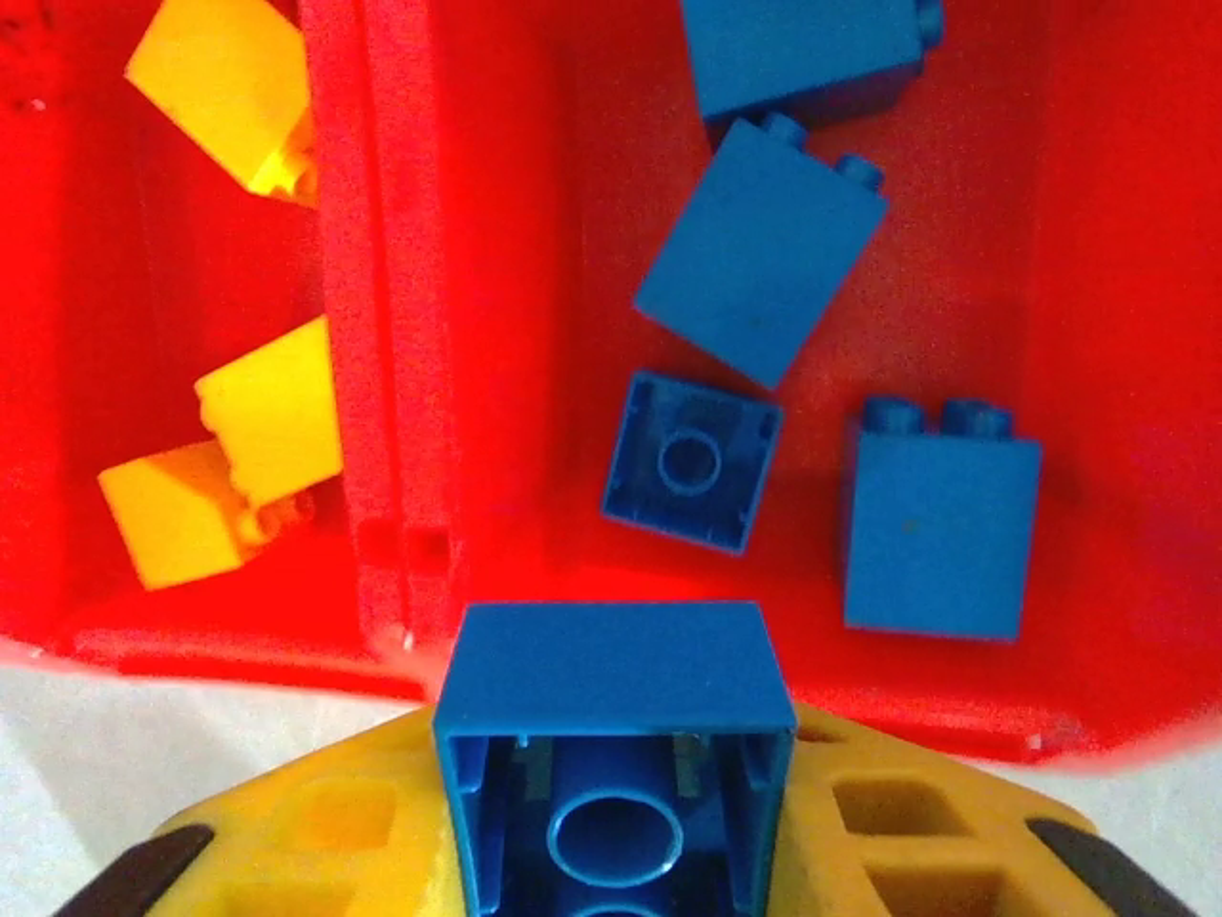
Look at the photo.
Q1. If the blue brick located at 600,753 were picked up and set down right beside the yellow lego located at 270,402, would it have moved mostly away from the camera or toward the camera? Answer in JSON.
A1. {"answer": "away from the camera"}

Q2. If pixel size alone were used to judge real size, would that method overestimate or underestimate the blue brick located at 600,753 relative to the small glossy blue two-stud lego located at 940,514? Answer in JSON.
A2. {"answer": "overestimate"}

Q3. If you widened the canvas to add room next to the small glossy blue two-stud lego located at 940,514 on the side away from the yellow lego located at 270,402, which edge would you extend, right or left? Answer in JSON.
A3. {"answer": "right"}

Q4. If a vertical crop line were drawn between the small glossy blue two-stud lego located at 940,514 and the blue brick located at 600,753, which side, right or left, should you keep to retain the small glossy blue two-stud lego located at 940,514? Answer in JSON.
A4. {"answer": "right"}

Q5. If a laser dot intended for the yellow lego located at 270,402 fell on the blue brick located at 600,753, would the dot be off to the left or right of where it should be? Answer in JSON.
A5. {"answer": "right"}

